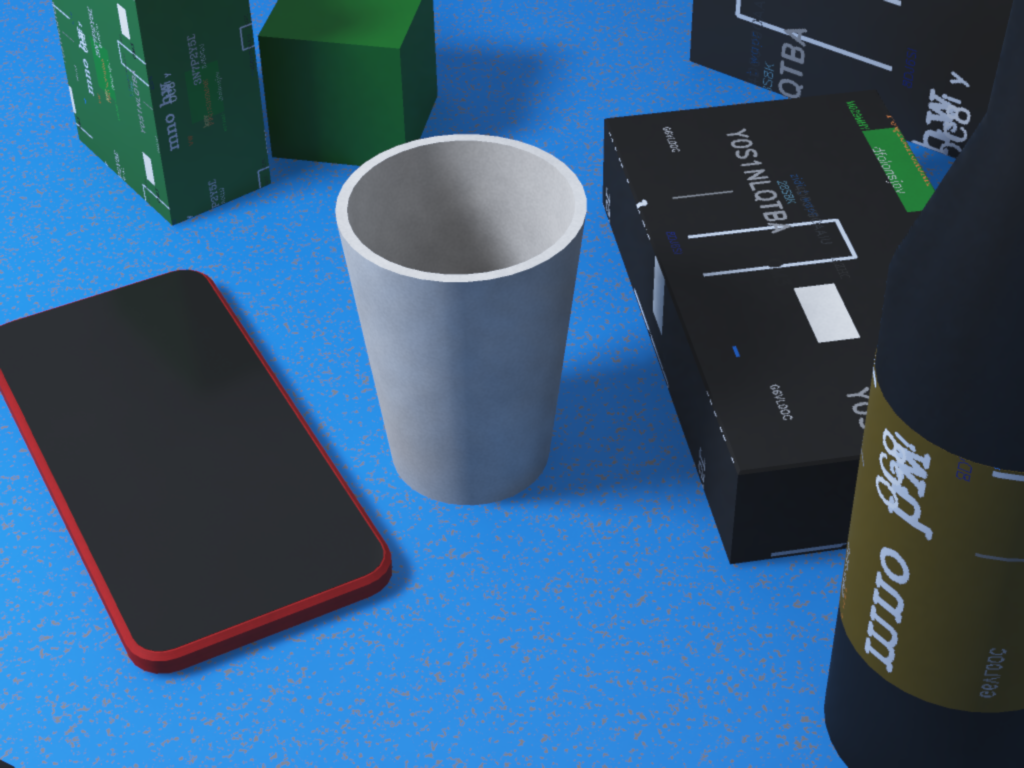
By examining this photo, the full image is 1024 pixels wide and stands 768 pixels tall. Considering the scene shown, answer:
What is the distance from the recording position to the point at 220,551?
51.2cm

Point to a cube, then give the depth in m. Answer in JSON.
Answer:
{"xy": [347, 77], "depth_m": 0.640}

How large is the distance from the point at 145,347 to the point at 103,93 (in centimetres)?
10.9

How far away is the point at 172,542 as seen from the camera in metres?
0.52

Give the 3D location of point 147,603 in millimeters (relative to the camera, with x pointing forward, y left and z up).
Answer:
(498, 96, -58)

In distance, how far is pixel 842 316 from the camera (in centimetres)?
54.1

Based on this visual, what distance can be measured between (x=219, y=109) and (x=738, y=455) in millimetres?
229

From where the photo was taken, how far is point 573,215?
1.625 feet

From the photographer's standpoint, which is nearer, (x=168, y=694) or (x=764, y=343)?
(x=168, y=694)

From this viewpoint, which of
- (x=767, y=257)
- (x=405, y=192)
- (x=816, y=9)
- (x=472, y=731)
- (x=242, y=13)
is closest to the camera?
(x=472, y=731)

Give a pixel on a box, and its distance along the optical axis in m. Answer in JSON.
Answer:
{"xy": [766, 294], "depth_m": 0.549}

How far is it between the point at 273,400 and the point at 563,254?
120 millimetres

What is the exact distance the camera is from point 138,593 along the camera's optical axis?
501 mm

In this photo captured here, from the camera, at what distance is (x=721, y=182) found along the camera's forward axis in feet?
1.94

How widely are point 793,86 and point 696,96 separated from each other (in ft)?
0.12

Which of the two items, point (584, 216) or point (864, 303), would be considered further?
point (864, 303)

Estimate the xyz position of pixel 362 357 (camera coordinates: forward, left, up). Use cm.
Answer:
(58.5, 4.6, 0.8)

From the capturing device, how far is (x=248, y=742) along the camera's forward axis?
0.47 meters

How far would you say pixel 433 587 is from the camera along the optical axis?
51.2 centimetres
